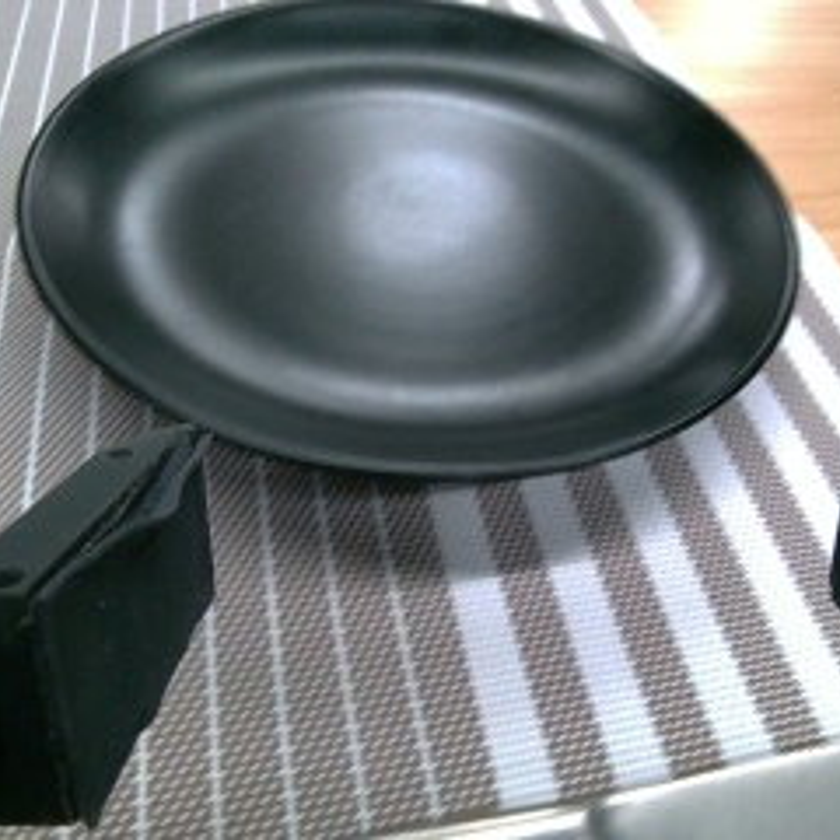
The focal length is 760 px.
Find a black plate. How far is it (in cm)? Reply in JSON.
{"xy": [411, 239], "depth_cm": 23.0}
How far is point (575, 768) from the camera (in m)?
0.145
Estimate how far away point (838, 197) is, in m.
0.276
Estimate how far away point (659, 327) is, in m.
0.210
